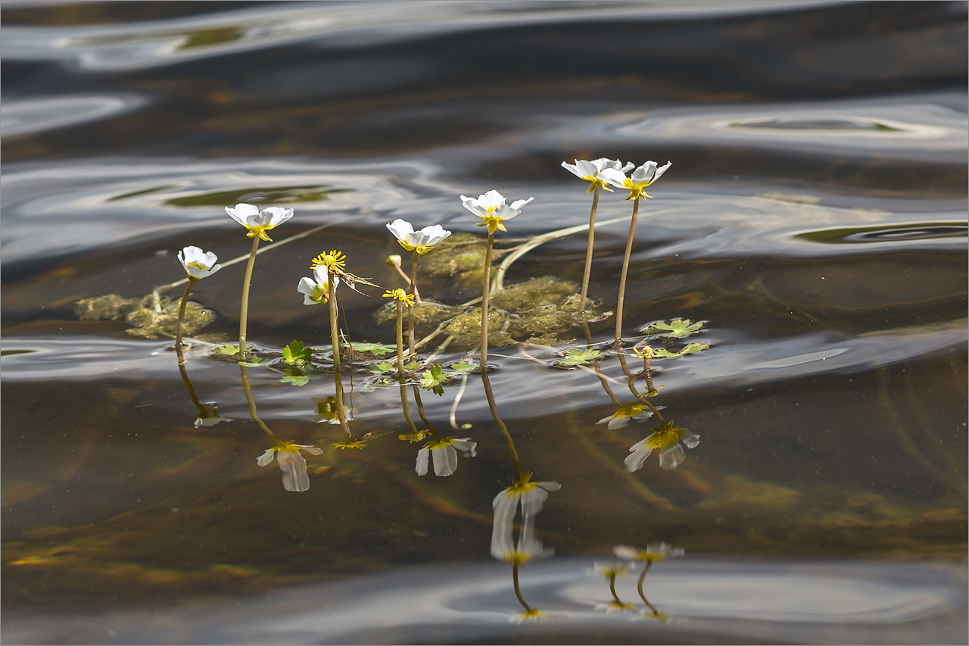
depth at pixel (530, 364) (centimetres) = 32.5
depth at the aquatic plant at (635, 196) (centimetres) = 30.4
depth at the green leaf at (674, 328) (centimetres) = 33.6
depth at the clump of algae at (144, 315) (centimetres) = 38.0
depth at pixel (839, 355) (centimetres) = 31.7
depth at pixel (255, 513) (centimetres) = 27.6
